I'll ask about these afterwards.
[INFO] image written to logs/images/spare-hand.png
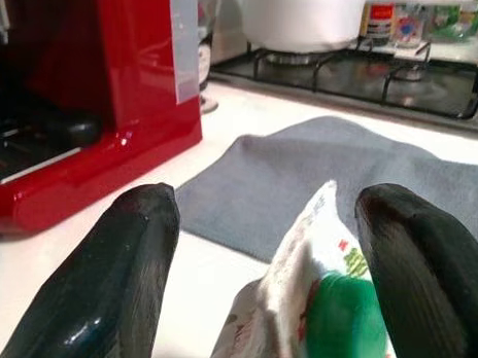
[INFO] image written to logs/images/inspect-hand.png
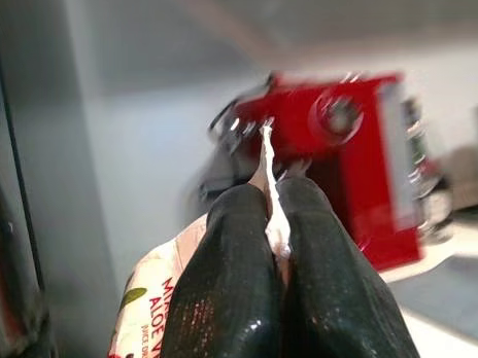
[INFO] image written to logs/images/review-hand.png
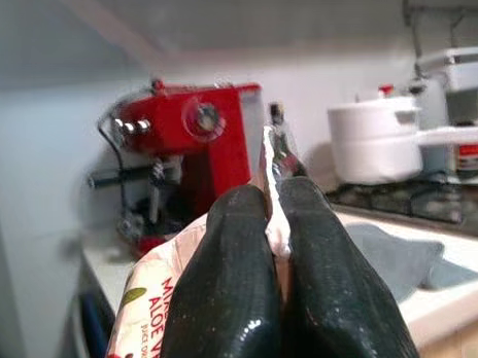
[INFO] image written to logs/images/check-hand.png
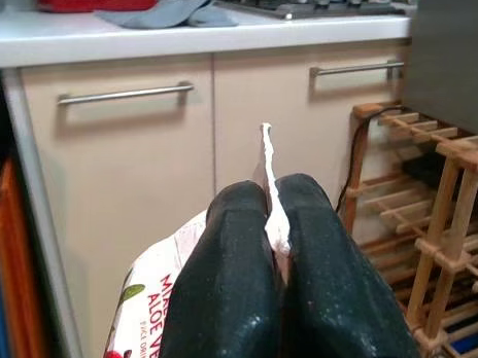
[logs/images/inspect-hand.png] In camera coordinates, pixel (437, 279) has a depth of 53.6 cm.
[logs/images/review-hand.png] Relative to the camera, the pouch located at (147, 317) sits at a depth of 10.7 cm.
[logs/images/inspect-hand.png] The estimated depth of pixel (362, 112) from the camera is 58.3 cm.
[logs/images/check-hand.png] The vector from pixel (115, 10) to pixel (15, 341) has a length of 64.9 cm.
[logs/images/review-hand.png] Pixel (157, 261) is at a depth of 12.8 cm.
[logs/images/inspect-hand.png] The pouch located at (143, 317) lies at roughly 10.6 cm from the camera.
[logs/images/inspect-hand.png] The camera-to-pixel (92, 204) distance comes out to 70.1 cm.
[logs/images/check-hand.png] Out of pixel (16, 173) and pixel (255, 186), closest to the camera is pixel (255, 186).
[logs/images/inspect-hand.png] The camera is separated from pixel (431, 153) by 87.1 cm.
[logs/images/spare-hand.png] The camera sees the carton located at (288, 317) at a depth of 10.3 cm.
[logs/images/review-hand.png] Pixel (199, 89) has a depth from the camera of 70.7 cm.
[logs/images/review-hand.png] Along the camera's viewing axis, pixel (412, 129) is 86.0 cm out.
